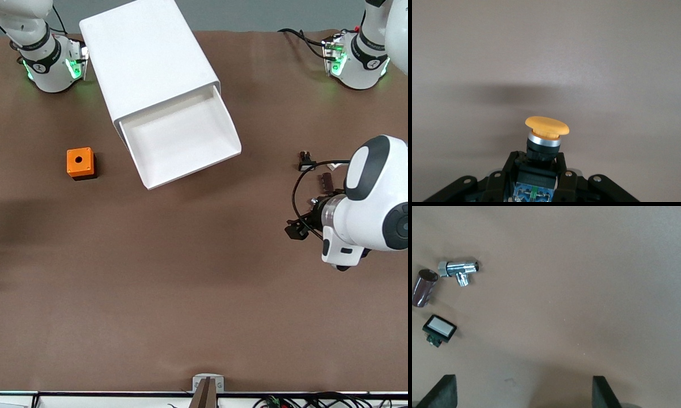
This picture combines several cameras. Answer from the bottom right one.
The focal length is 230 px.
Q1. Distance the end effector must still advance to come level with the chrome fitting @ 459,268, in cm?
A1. That'd be 19 centimeters.

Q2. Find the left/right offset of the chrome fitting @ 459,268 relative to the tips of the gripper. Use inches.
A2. Maybe 4 inches left.

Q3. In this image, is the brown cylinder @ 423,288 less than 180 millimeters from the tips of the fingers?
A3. No

